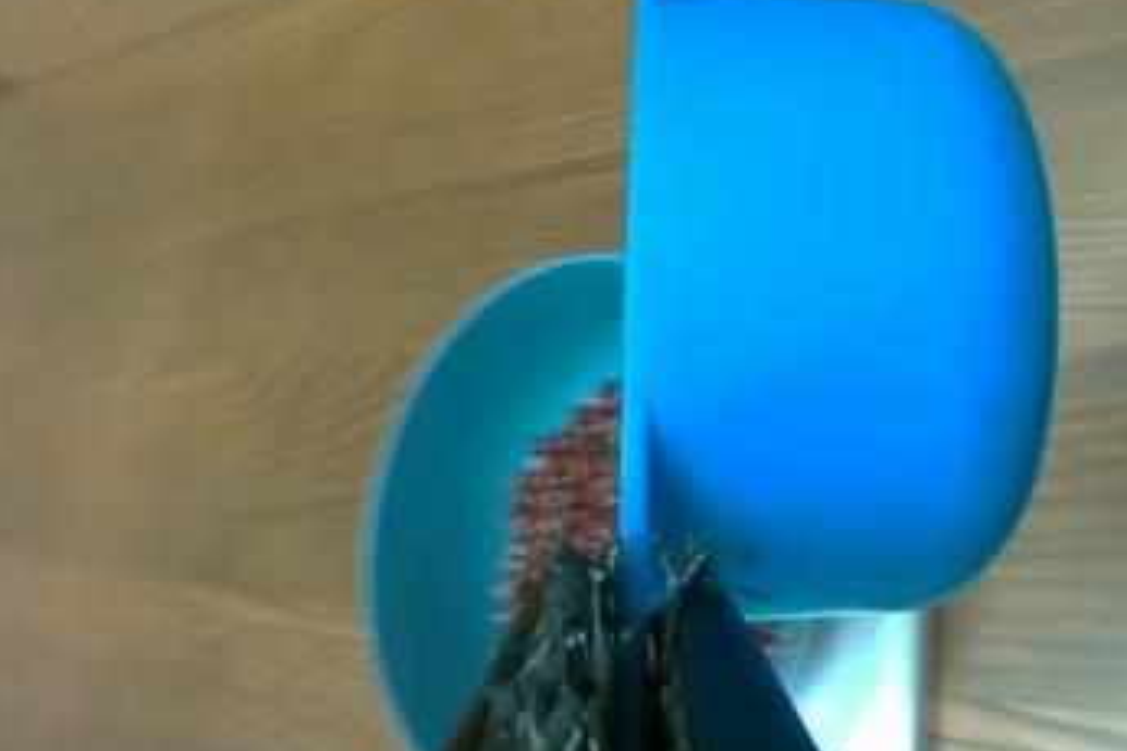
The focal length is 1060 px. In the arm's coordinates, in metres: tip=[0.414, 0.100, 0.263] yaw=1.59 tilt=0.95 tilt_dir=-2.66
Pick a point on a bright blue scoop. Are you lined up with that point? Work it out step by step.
Bright blue scoop: pixel (837, 256)
Where the gripper would land if it went straight down: (791, 620)
Error right in the image: about 0.017 m
Error up in the image: about 0.034 m
Image right, in the arm's axes = (cos(yaw), sin(yaw)) = (cos(1.59), sin(1.59)) = (-0.019, 1.000)
Image up, in the arm's axes = (-sin(yaw), cos(yaw)) = (-1.000, -0.019)
Move = error right * image right + error up * image up = 0.017 * (-0.019, 1.000) + 0.034 * (-1.000, -0.019) = (-0.034, 0.016) m
New position = tip + move = (0.414, 0.100) + (-0.034, 0.016) = (0.380, 0.116) m
Length of the move = sqrt((-0.034)^2 + 0.016^2) = 0.038 m
Lined up (within 0.02 m)? 0.038 >= 0.02, so no
